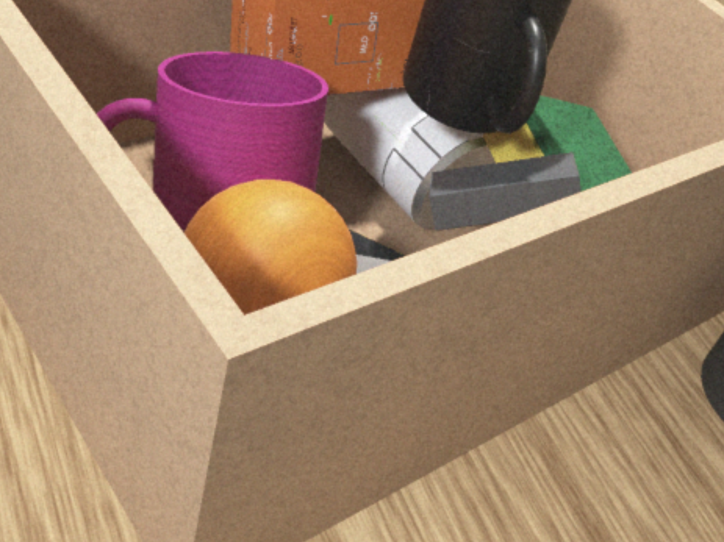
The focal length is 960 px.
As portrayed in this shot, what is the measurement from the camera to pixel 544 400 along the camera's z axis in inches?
20.62

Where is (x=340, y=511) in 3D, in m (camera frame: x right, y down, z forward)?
(-0.010, 0.112, 0.451)

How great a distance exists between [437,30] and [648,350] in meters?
0.24

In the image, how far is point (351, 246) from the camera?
0.44m

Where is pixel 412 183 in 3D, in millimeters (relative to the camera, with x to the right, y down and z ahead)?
(30, -53, 575)

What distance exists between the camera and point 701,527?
50.1 cm

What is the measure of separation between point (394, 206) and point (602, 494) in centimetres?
22.8

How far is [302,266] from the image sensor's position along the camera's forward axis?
1.358ft

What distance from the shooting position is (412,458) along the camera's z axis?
460 mm

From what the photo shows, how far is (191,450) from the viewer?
0.35 m

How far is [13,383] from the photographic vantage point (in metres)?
0.48

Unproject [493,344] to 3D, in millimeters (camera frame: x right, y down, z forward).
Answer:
(58, 32, 421)

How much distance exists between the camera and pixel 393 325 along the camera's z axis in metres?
0.35

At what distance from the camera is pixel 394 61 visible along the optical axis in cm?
55.7
